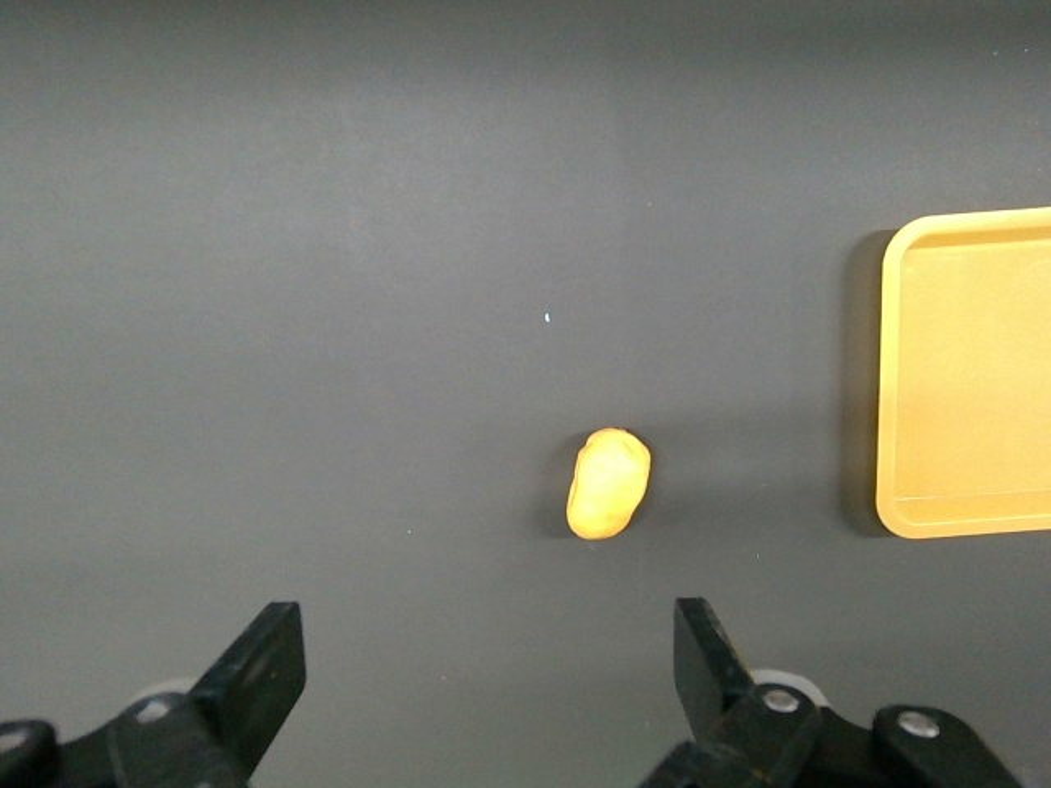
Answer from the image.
Operator: which direction does the small oval yellow-orange potato need to be dragged to reach the tray near x=964, y=335, right or left?
Robot: Right
Operator: Is the small oval yellow-orange potato thinner than 2.9 centimetres across?
Robot: No
Operator: Toward the tray near x=964, y=335 in the image: is the small oval yellow-orange potato moved up or down?
Robot: Up
